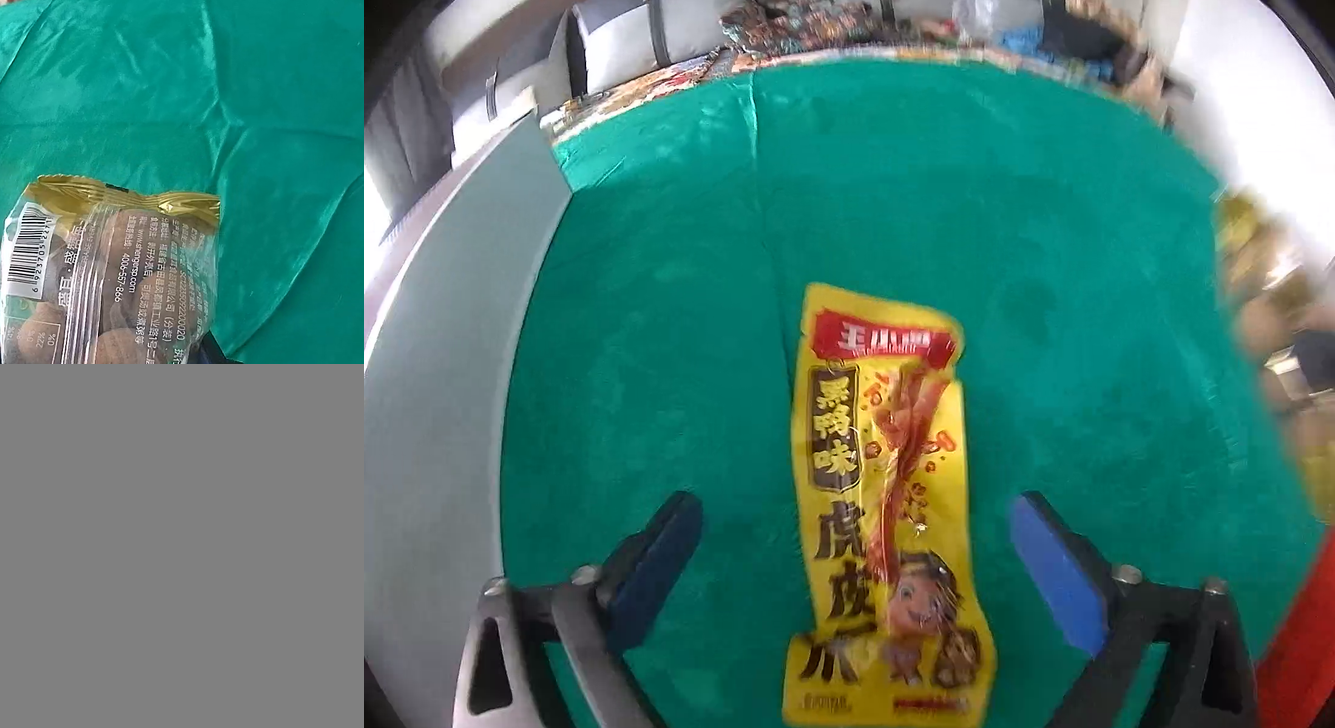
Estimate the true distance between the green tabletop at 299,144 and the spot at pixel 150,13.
~0.253 m.
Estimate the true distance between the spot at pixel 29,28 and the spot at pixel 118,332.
~0.448 m.
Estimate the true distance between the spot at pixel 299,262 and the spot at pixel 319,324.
~0.039 m.
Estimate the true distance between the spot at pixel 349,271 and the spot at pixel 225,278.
~0.083 m.
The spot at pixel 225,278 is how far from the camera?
~0.192 m.
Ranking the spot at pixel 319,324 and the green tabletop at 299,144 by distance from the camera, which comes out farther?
The green tabletop at 299,144.
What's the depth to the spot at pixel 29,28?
~0.399 m.
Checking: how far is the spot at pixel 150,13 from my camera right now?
~0.380 m.
